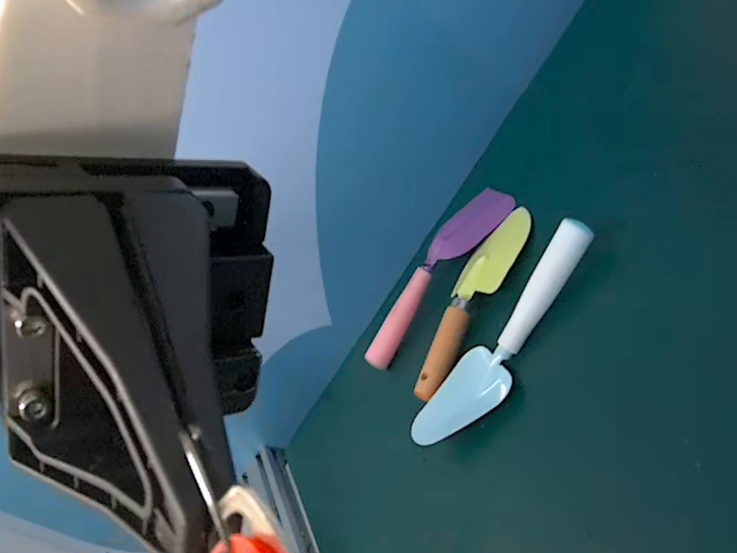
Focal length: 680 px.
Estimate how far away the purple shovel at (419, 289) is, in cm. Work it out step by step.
Real size ≈ 20.1 cm
Edges: (365, 358), (499, 191)
Size in the image = √((499 - 365)² + (358 - 191)²) = 214 px
Depth = focal length · real size / size in the image = 680 · 20.1 / 214 = 63.9 cm
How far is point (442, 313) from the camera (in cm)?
65.1
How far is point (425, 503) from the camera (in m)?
0.542
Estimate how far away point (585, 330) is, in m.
0.487
